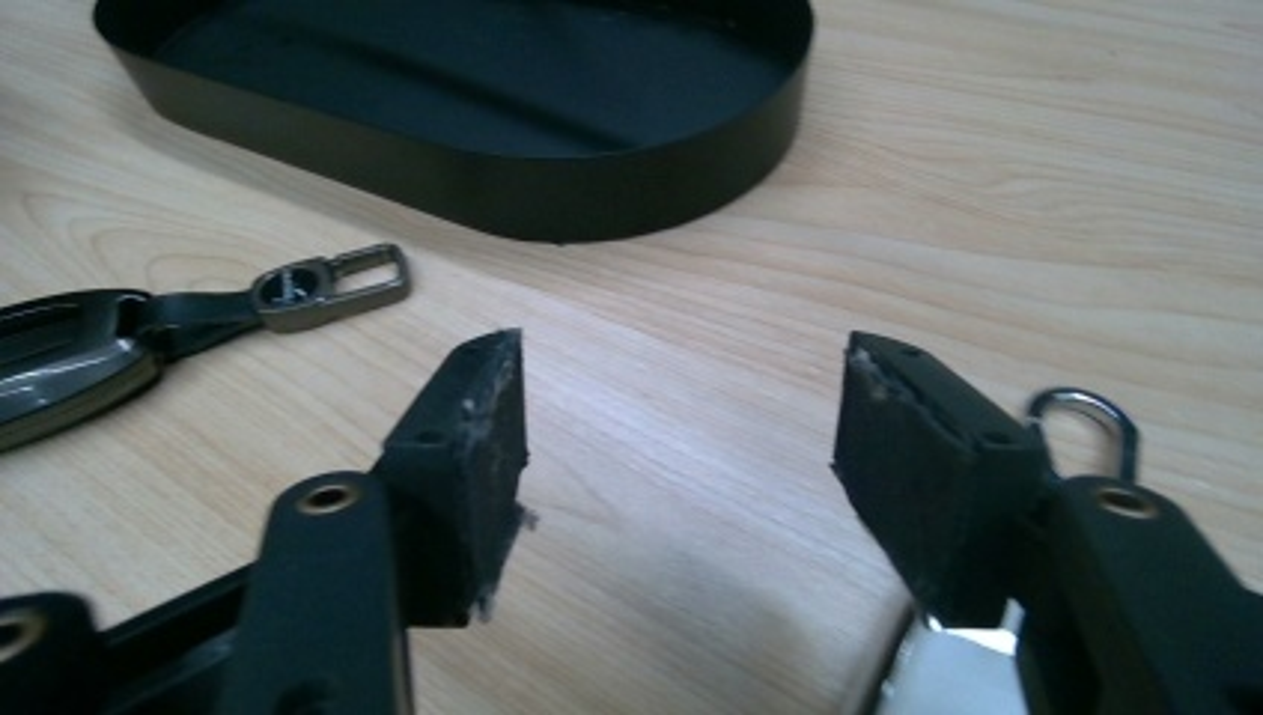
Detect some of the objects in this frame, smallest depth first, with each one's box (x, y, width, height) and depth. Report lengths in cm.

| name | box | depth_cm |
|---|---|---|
| black car key fob | [0, 244, 411, 209] | 16.0 |
| black oval tray | [95, 0, 718, 241] | 23.5 |

